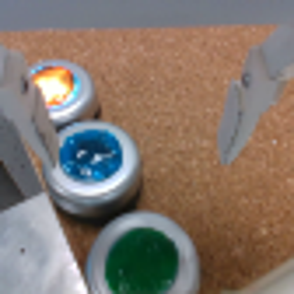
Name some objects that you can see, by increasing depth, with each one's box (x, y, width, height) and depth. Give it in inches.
1. blue silver round container: [84, 210, 116, 84]; 8.3 in
2. green silver round container: [84, 214, 116, 80]; 8.3 in
3. blue silver round container: [42, 122, 98, 95]; 9.5 in
4. orange silver round container: [32, 60, 66, 66]; 11.1 in
5. blue silver round container: [28, 60, 74, 70]; 11.2 in

